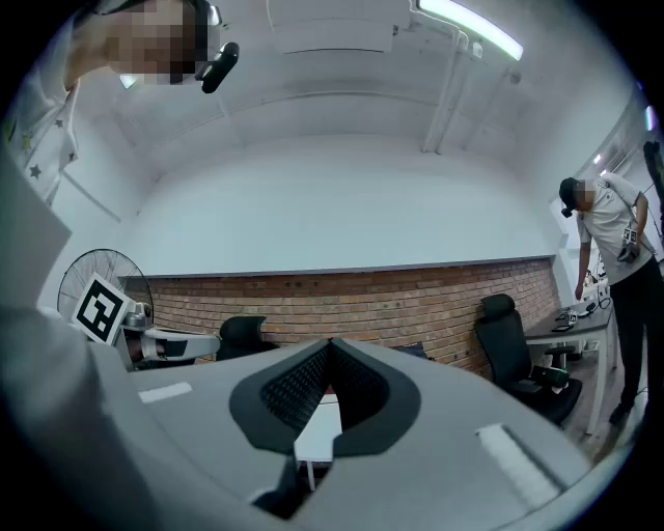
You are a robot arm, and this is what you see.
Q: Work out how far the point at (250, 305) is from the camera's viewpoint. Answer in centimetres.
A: 98.3 centimetres.
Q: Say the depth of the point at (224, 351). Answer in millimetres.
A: I'd say 757 millimetres.
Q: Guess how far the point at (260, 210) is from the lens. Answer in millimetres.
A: Close to 1066 millimetres.
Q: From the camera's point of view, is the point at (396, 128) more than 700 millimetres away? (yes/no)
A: Yes
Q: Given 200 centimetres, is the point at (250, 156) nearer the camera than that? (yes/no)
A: Yes
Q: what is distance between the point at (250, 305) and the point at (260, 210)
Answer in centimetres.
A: About 68.8 centimetres, straight-line.
